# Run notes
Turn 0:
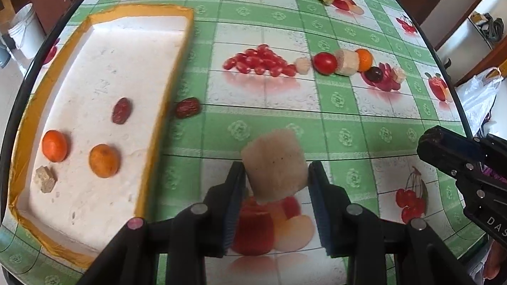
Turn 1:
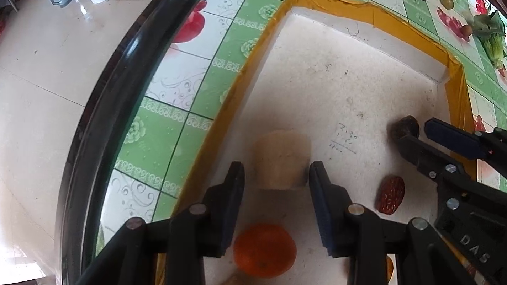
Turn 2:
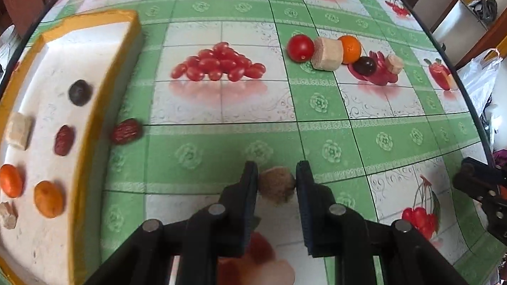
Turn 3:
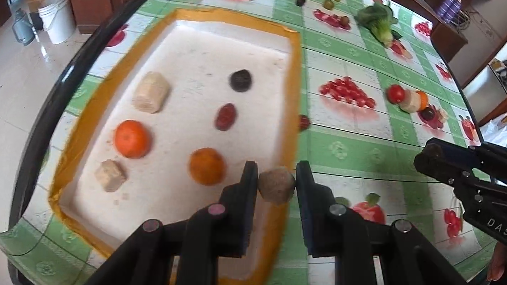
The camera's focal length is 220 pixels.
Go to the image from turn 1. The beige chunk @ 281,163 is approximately 31 mm in width.
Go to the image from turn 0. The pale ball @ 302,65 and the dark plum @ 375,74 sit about 118 mm from each other.
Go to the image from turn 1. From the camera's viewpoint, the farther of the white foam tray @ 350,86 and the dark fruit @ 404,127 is the white foam tray.
